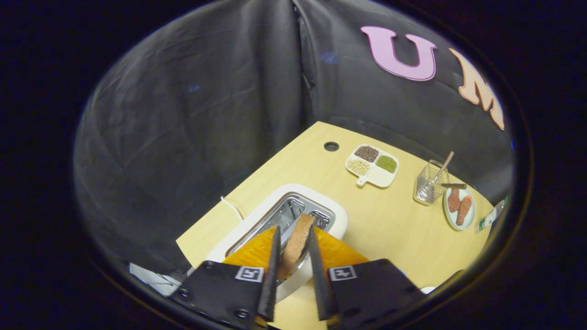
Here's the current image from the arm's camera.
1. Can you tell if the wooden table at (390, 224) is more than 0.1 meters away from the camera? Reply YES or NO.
YES.
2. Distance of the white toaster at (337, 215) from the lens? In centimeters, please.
It's 16.5 centimeters away.
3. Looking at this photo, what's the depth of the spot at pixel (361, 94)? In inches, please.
The spot at pixel (361, 94) sits about 21.0 inches away.
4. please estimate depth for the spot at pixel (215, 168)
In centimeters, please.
I'd say 55.7 centimeters.
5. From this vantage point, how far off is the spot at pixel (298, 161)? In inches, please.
That's 18.7 inches.
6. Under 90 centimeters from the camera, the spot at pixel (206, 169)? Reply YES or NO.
YES.
